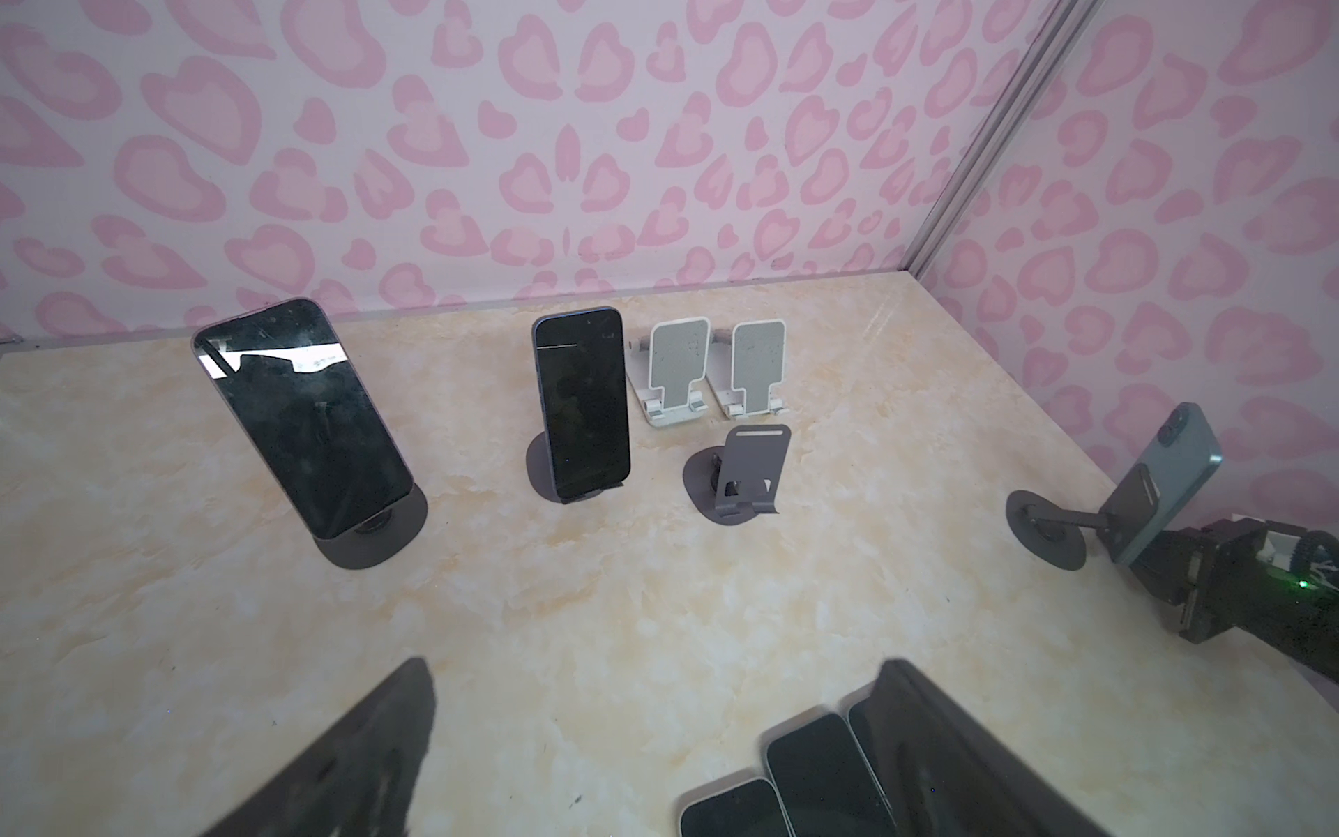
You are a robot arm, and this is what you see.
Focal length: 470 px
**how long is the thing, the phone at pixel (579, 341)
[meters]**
0.144 meters

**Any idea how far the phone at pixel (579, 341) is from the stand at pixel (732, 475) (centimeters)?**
16.9 centimeters

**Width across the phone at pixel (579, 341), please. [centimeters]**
6.9 centimeters

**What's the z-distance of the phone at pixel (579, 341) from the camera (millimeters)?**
354 millimeters

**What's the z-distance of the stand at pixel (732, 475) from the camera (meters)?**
0.408 meters

